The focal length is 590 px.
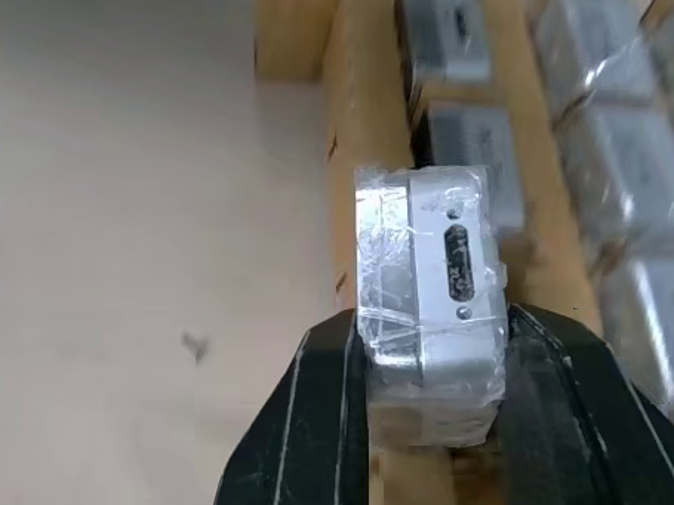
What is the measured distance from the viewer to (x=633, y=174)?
0.483 ft

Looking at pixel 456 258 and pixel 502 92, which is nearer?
pixel 456 258

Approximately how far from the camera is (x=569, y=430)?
6.3cm

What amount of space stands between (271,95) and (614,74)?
110mm

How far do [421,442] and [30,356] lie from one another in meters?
0.110

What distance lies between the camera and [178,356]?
0.160 metres

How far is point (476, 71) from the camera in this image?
161 millimetres

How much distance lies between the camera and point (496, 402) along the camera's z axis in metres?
0.085

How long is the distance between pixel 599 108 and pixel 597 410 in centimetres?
11.9

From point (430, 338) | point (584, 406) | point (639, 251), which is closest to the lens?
point (584, 406)

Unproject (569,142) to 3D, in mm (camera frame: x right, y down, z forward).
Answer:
(65, -31, 160)

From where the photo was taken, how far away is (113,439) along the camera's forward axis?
0.149 meters

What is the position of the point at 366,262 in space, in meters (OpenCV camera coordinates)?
(0.005, 0.002, 0.091)

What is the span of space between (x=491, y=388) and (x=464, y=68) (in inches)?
4.11

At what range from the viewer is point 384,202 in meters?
0.095

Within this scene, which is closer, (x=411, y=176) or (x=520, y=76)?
(x=411, y=176)

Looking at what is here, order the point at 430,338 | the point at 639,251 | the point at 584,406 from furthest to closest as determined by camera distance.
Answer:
1. the point at 639,251
2. the point at 430,338
3. the point at 584,406

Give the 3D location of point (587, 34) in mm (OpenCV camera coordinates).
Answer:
(73, -63, 169)

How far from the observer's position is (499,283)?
8.9 cm

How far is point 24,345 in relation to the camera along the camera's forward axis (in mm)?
158

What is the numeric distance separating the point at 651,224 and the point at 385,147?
0.227 ft

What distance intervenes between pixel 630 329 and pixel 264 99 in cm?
13.9
